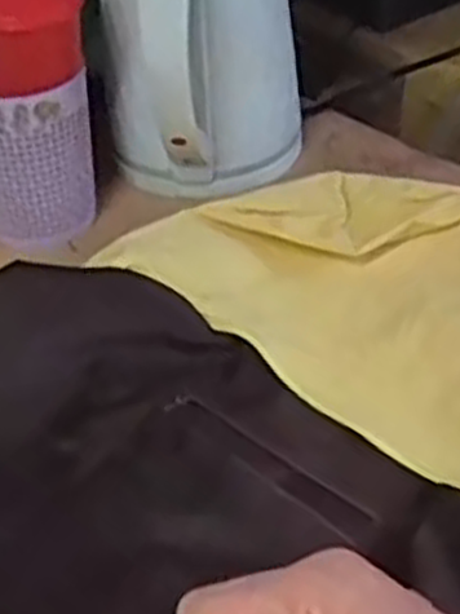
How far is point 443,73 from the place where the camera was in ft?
3.102

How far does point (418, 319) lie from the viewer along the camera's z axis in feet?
1.966

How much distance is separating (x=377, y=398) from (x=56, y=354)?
18.6 centimetres

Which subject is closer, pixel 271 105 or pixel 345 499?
pixel 345 499

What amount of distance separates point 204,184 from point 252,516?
1.063 ft

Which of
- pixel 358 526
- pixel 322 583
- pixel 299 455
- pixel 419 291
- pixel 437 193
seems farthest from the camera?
pixel 437 193

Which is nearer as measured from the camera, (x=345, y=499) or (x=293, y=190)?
(x=345, y=499)

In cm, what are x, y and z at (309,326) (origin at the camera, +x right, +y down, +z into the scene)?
(4.9, 1.2, 60.6)

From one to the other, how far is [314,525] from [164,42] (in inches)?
12.54

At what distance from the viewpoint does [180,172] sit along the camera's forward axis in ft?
2.439

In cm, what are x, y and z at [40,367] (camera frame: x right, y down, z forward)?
(-10.9, 3.5, 57.5)

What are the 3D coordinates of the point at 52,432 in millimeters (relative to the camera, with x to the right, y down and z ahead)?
(-98, 69, 551)

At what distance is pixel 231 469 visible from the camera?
1.671 feet

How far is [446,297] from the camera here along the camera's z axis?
0.609 meters

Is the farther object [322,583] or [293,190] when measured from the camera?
[293,190]

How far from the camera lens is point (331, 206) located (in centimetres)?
69.0

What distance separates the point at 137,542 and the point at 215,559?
0.041 m

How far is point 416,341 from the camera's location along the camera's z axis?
585 millimetres

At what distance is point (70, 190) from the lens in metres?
0.698

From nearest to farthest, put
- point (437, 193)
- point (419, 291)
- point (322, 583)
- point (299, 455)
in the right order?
point (322, 583), point (299, 455), point (419, 291), point (437, 193)

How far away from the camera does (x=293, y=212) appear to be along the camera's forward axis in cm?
68.4

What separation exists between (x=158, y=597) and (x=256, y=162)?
1.241ft

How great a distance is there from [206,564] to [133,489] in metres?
0.061
